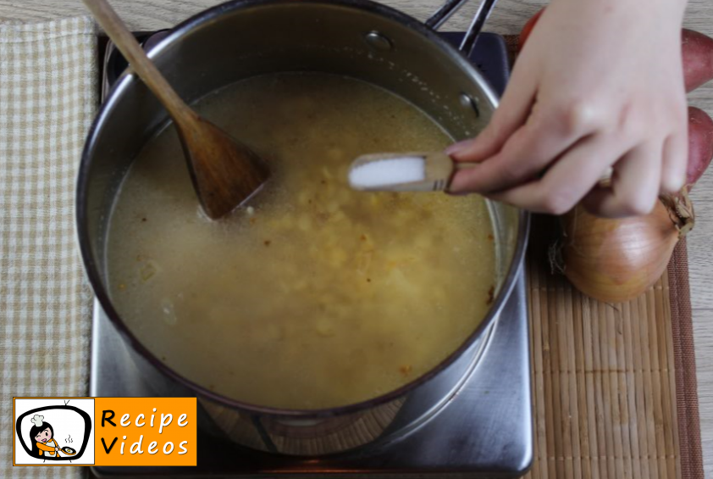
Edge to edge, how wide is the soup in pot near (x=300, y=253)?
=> 21.6 centimeters
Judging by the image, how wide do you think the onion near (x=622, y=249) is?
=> 6.1 centimeters
